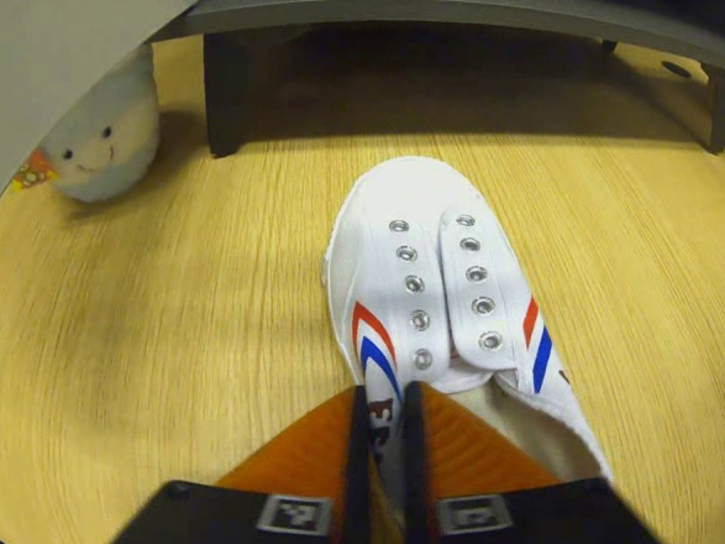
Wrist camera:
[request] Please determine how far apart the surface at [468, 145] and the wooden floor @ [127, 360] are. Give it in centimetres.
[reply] roughly 26.8 centimeters
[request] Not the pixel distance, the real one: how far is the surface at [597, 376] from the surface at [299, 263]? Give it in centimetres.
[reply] roughly 17.0 centimeters
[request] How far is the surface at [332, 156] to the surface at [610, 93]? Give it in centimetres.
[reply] roughly 30.6 centimeters
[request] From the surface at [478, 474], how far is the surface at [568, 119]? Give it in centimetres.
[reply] roughly 32.0 centimeters
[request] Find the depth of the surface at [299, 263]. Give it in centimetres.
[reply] roughly 21.1 centimeters
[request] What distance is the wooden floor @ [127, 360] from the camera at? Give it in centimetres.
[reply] roughly 17.9 centimeters
